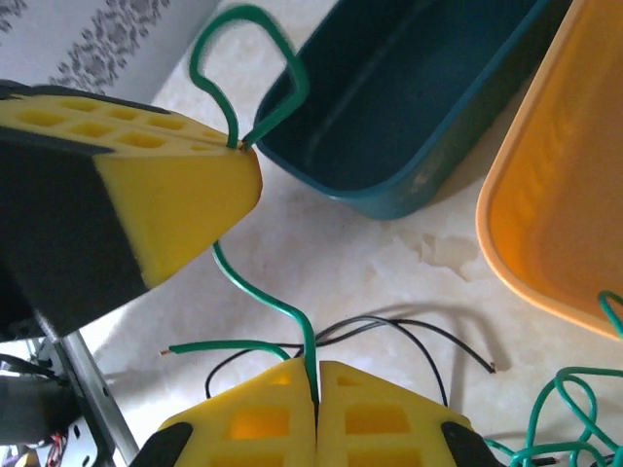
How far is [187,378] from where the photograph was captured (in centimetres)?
33.6

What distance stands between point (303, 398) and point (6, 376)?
0.428m

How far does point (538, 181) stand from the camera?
23.3 cm

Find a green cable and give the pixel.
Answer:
(254, 290)

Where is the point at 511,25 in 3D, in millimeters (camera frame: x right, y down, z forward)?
(157, -166, 297)

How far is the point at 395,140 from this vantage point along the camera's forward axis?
12.38 inches

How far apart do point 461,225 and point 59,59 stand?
0.591m

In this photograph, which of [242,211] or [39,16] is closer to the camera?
[242,211]

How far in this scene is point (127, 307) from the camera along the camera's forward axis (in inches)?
16.48

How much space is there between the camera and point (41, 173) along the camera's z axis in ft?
0.261

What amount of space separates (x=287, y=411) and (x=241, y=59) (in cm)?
50.4

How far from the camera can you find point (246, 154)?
4.12 inches

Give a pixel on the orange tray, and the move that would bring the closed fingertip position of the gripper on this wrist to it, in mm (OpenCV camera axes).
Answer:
(545, 195), offset (145, -62, 143)

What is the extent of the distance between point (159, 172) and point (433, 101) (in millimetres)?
277

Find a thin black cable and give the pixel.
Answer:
(392, 323)

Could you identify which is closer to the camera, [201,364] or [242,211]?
[242,211]

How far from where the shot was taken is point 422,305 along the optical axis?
256 millimetres

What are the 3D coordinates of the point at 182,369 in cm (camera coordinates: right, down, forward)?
(-11.6, 11.8, 34.3)

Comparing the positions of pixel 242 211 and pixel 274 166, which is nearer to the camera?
pixel 242 211

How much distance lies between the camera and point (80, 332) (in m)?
0.446
